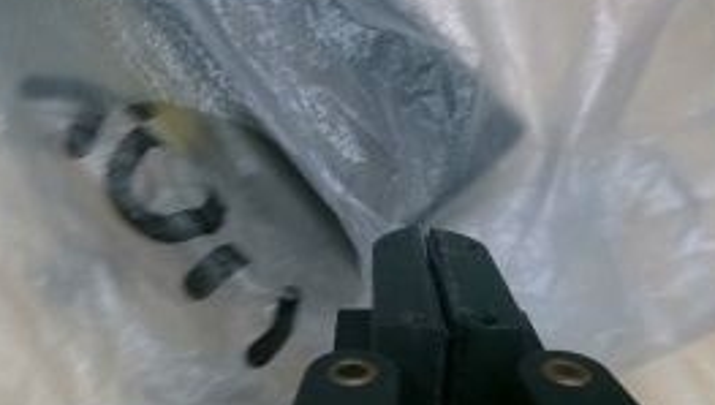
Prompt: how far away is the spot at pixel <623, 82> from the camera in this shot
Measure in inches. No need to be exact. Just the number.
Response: 9

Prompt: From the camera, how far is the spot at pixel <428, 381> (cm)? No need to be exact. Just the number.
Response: 8

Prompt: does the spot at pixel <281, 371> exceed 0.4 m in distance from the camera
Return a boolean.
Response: False

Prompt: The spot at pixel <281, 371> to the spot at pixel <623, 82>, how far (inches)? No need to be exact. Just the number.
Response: 6

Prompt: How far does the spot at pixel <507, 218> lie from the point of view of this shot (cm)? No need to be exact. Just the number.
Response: 20

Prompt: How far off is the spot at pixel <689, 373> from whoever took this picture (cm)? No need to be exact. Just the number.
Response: 18

